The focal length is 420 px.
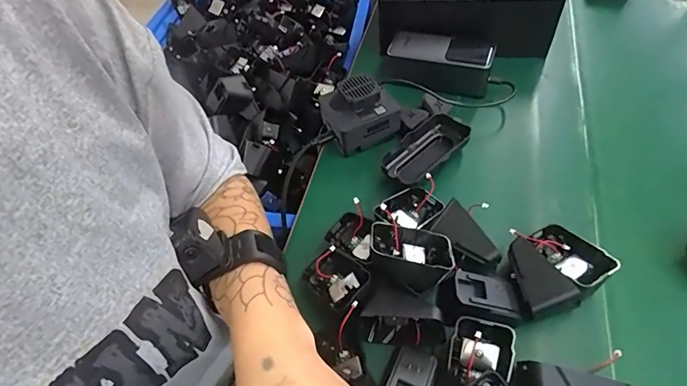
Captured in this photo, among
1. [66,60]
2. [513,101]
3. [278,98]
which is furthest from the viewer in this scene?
[278,98]

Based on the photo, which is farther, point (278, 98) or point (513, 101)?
point (278, 98)

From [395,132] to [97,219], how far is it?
365mm

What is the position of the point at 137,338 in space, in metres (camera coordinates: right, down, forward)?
(-0.109, 0.077, 0.221)

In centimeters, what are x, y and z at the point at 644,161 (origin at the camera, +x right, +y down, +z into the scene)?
(84.7, -8.9, 117.9)

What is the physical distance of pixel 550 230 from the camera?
0.397 meters

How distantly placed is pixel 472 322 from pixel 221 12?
0.700 metres

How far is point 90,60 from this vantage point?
21.1 cm

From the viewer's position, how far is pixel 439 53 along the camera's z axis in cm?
52.4

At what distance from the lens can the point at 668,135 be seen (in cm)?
110.1

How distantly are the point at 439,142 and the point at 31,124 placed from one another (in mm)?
408

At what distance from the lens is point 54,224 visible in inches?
7.25

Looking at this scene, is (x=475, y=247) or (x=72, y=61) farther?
(x=475, y=247)

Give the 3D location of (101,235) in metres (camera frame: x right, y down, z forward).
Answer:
(-0.118, 0.021, 0.204)

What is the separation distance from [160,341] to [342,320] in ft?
0.501

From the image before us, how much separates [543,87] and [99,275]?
552 millimetres

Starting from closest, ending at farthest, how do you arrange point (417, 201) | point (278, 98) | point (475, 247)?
point (475, 247) < point (417, 201) < point (278, 98)

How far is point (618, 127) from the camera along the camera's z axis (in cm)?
119.0

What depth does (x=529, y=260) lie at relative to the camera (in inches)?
14.15

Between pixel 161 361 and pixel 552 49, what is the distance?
22.11 inches

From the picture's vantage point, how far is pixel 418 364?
12.94 inches

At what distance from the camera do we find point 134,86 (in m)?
0.248

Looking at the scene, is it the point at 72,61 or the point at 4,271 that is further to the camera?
the point at 72,61
